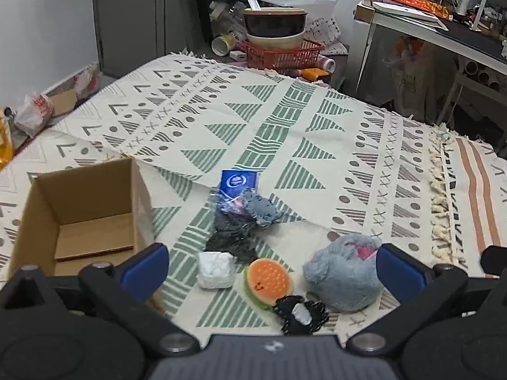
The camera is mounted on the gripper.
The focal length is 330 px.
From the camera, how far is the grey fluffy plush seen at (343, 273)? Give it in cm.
33.7 centimetres.

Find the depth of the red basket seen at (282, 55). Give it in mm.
Its depth is about 787 millimetres.

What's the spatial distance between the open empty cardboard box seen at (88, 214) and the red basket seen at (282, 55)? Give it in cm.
Around 58.3 centimetres, point to point.

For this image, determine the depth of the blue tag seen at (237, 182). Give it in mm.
About 449 millimetres from the camera.

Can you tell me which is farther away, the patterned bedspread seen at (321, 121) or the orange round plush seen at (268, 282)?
The patterned bedspread.

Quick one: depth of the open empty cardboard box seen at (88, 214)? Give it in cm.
Maybe 41.8 centimetres.

